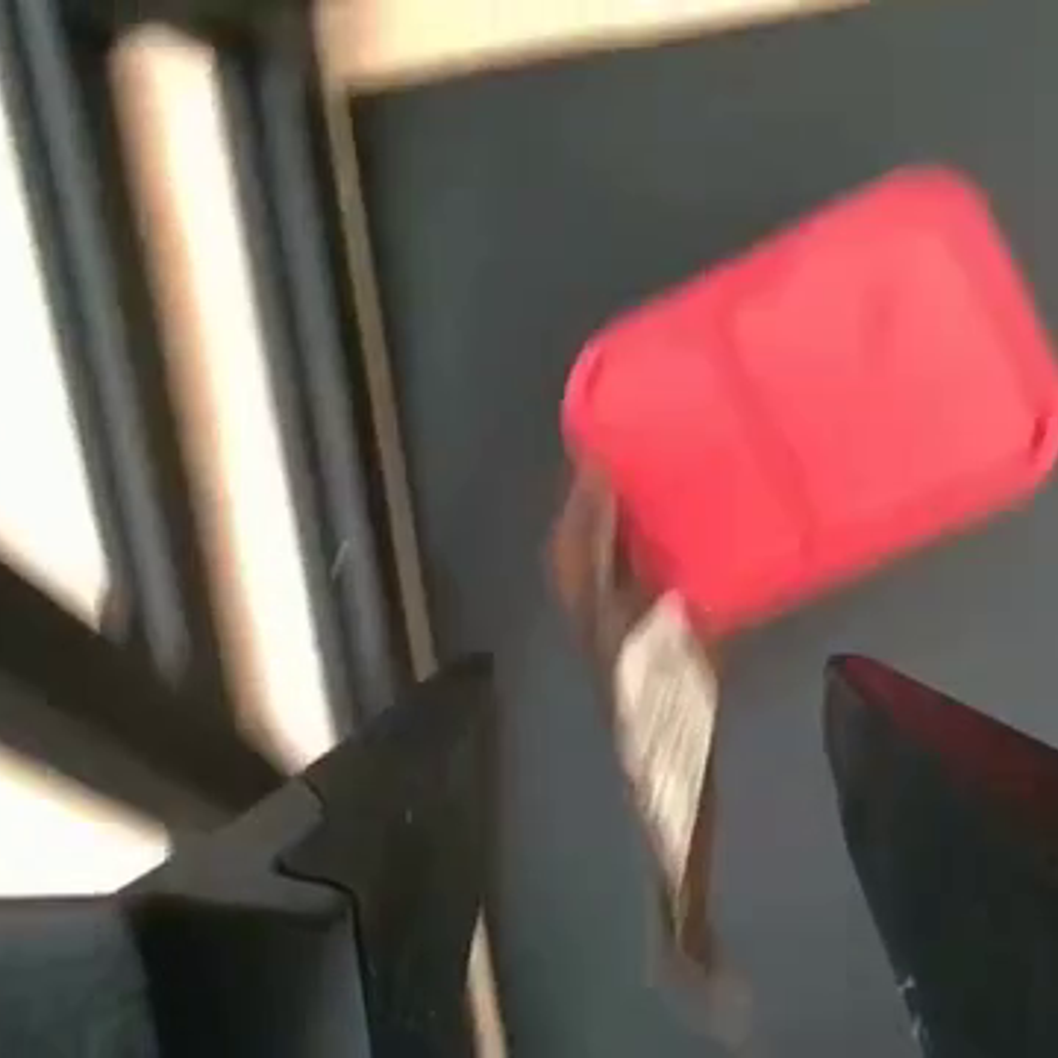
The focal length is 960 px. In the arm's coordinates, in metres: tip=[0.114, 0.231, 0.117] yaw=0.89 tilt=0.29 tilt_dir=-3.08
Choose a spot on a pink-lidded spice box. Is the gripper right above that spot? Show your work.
Pink-lidded spice box: pixel (818, 395)
Going straight down, the gripper lands at: (689, 614)
Gap right in the image ≈ 0.018 m
Gap up in the image ≈ 0.034 m
Image right, in the arm's axes = (cos(yaw), sin(yaw)) = (cos(0.89), sin(0.89)) = (0.629, 0.777)
Image up, in the arm's axes = (-sin(yaw), cos(yaw)) = (-0.777, 0.629)
Move = gap right × image right + gap up × image up = 0.018 × (0.629, 0.777) + 0.034 × (-0.777, 0.629) = (-0.015, 0.035) m
Goal = tip + move = (0.114, 0.231) + (-0.015, 0.035) = (0.099, 0.266) m
Length of the move = √((-0.015)² + 0.035²) = 0.038 m
Lined up (within 0.02 m)? 0.038 ≥ 0.02, so no
